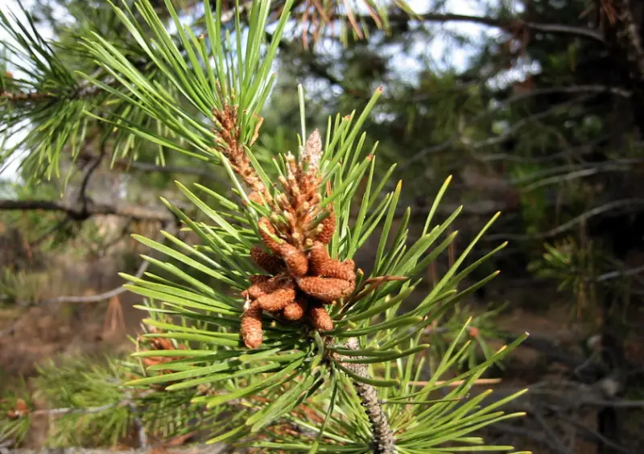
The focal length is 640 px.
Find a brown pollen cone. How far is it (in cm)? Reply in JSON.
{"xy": [325, 287], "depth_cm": 13.4}
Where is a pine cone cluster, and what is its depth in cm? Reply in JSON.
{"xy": [295, 282], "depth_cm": 13.9}
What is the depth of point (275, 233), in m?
0.140
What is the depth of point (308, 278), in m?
0.136
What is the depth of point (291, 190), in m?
0.133
